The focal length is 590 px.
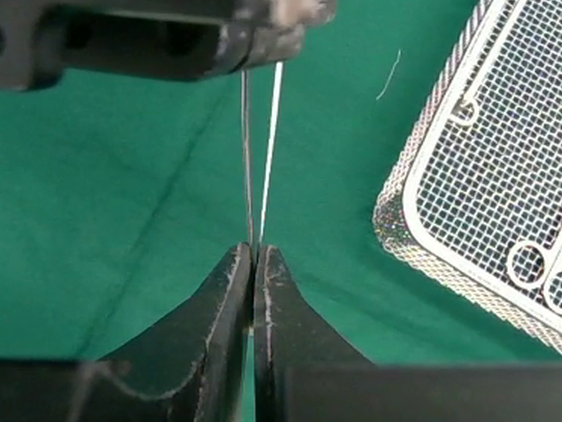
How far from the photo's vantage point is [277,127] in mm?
343

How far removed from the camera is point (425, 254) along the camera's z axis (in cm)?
29.0

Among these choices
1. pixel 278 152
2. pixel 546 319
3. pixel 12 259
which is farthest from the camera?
pixel 278 152

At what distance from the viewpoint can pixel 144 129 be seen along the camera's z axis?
1.083 feet

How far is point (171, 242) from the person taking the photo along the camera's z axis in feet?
1.059

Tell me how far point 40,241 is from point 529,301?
0.248 m

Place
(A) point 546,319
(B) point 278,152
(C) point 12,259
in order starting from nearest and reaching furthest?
(A) point 546,319 → (C) point 12,259 → (B) point 278,152

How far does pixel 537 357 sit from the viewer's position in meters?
0.344

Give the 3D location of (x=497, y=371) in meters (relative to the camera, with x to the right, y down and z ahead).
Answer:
(0.012, 0.009, 0.033)

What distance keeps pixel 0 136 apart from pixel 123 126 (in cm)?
6.5

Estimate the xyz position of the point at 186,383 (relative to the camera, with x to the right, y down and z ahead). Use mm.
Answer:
(-10, 19, 65)

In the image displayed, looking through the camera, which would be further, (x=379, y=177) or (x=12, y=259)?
(x=379, y=177)

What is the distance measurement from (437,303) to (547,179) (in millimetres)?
105

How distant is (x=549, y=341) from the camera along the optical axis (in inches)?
12.86

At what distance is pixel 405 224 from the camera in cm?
27.6

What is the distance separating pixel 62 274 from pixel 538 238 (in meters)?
0.272

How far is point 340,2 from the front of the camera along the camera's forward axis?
0.361m

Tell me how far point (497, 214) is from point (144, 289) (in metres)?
0.209

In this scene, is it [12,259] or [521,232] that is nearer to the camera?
[12,259]

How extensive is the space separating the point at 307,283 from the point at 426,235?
8.3cm

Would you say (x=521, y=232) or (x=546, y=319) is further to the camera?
(x=521, y=232)

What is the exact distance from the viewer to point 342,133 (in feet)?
1.143

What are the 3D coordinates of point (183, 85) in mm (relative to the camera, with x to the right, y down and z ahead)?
(-56, -72, 338)
